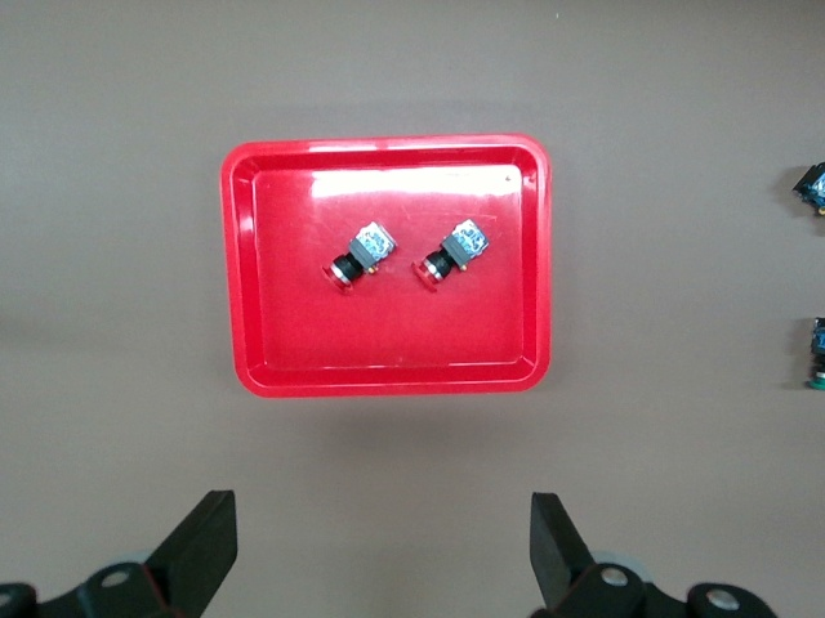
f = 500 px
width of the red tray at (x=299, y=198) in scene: 32.9 centimetres
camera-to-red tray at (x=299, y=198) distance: 52.8 centimetres
